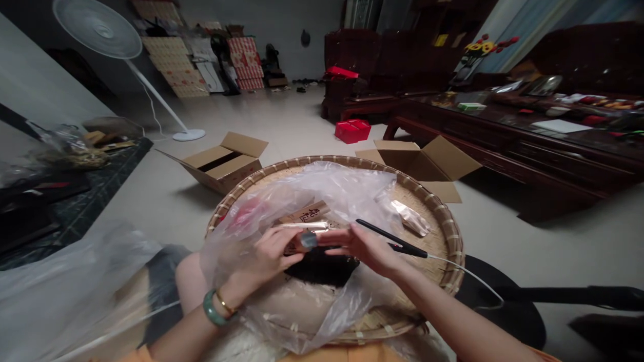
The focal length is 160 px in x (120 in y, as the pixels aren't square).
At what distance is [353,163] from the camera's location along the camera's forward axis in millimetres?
707

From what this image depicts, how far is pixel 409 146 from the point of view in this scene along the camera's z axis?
1126 mm

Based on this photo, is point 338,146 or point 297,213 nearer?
point 297,213

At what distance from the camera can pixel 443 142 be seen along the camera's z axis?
955mm

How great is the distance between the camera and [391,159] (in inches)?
40.92

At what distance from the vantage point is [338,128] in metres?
1.742

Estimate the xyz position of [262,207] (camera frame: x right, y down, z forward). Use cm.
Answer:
(-13.7, 8.0, 36.0)

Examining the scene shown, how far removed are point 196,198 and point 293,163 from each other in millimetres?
952

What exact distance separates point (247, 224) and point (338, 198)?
0.839 feet

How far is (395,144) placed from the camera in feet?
3.691

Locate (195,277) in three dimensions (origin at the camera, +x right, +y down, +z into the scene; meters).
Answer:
(-0.290, 0.292, 0.351)

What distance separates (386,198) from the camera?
0.521 metres

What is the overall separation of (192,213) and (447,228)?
1.371m

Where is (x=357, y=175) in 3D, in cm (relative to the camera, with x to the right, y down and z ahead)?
(13.8, -3.2, 64.6)

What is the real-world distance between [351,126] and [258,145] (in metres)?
1.093

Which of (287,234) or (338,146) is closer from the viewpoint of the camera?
(287,234)

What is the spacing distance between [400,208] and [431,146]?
765 mm

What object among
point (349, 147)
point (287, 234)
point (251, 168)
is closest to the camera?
point (287, 234)

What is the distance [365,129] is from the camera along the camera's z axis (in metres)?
1.706

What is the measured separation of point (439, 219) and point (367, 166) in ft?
1.111

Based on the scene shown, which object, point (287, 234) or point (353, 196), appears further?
point (353, 196)

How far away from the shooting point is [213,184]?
35.26 inches

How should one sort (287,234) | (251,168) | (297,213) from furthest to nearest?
(251,168) → (297,213) → (287,234)
